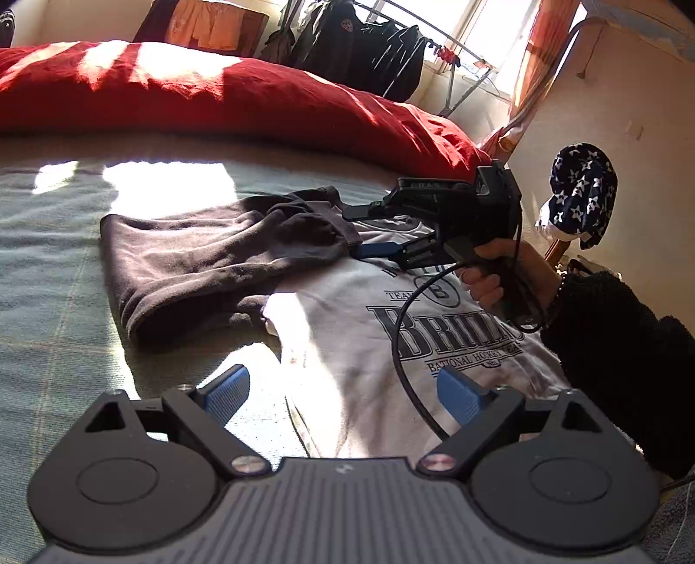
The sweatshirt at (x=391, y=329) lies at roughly 29.6 cm from the camera.
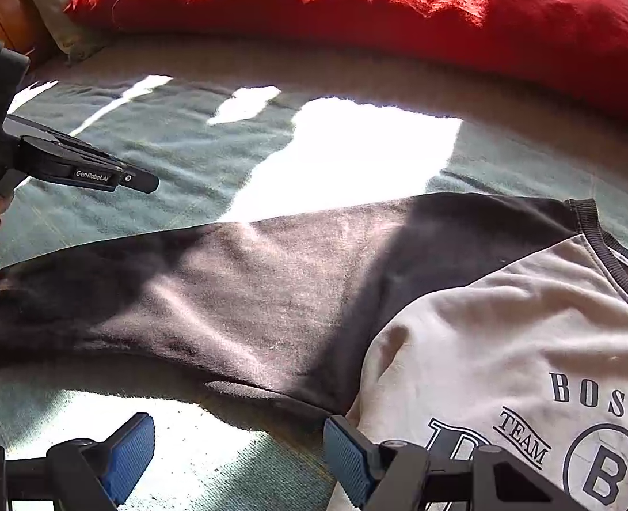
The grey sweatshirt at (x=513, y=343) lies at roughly 23.9 cm from the camera.
